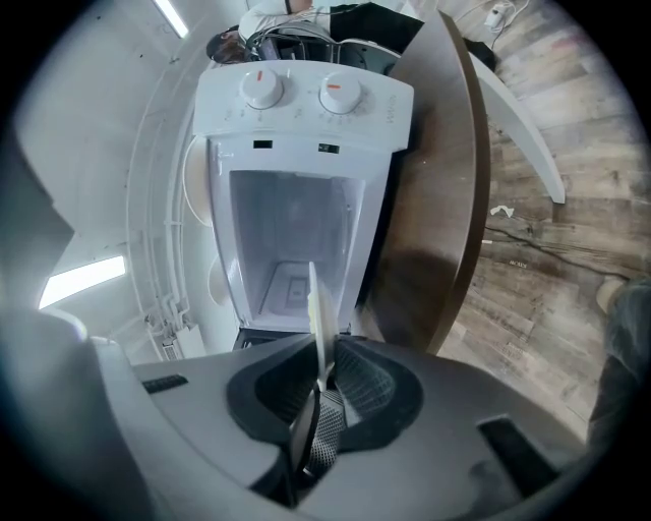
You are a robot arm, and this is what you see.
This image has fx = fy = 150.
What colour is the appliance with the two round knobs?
The appliance is white.

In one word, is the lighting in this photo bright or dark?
Bright

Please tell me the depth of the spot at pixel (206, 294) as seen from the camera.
Approx. 2.206 meters.

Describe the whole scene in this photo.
A wide-angle view looks past a gripper toward a boxy appliance with two round knobs and an open, empty-looking cavity. The gripper's dark textured fingers are around a thin pale object, and a brown tabletop runs alongside the appliance. Wood-patterned flooring is visible on the right, and pale walls with bright light panels are on the left.

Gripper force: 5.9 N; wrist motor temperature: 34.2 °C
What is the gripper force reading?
The gripper force reading is 5.9 N.

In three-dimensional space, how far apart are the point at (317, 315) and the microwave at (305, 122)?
Approx. 0.181 meters.

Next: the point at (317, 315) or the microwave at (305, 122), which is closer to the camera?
The point at (317, 315).

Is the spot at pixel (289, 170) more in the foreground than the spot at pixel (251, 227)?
Yes.

